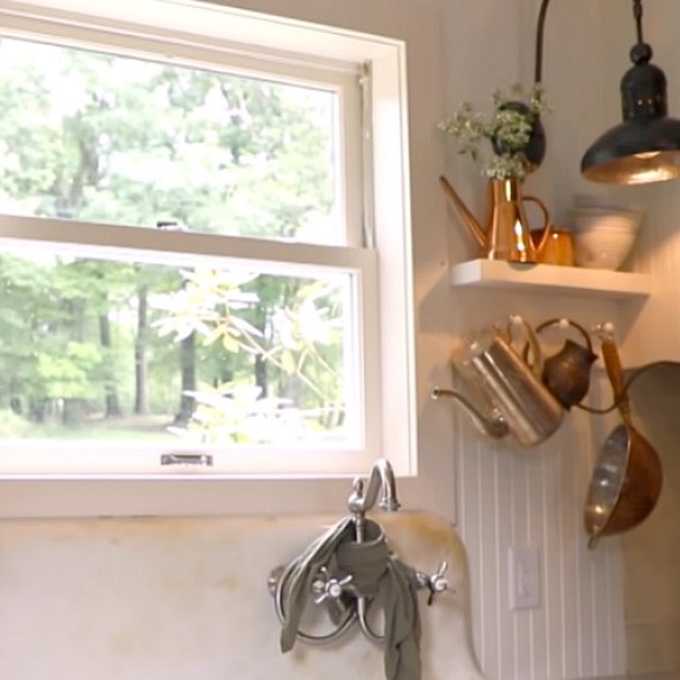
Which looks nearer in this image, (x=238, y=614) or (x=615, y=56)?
(x=238, y=614)

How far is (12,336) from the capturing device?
2128 millimetres

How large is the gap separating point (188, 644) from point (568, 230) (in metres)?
1.08

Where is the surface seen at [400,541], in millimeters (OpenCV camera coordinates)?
(104, 348, 2199)

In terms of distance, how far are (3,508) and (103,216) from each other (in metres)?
0.57

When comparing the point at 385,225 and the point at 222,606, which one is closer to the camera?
the point at 222,606

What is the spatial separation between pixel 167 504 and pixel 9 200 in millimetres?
581

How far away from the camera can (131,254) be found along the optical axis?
7.27 ft

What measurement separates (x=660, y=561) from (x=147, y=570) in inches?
44.3

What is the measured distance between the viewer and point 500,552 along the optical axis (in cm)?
236

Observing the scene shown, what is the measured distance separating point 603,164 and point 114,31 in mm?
889

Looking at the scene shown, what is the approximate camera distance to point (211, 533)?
205cm

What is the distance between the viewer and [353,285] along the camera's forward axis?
7.97 feet

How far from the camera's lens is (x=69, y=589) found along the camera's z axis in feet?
6.35

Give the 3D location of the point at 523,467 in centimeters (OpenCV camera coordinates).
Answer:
(35, 24, 242)

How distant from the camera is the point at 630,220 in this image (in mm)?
2464

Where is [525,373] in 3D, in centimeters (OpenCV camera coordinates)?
(33, 6, 228)

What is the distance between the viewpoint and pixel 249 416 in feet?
7.61

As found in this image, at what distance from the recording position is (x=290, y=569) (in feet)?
6.73

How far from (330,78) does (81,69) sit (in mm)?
492

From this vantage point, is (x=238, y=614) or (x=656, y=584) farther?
(x=656, y=584)
